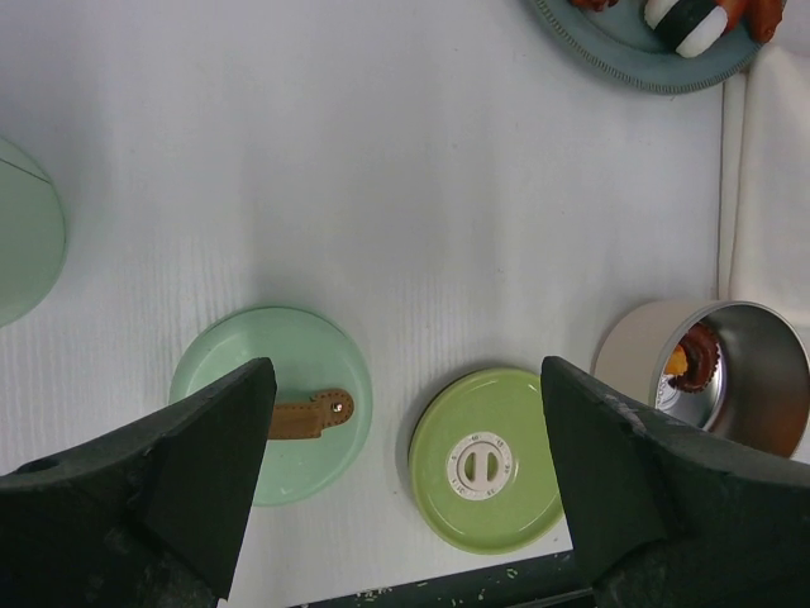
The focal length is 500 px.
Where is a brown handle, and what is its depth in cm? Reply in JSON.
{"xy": [296, 421], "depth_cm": 24.6}
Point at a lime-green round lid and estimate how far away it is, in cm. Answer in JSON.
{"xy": [482, 468], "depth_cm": 30.1}
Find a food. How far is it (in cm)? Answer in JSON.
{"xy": [690, 25], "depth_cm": 29.6}
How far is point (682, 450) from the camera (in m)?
0.078
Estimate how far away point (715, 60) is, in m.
0.323
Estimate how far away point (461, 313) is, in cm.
30.5
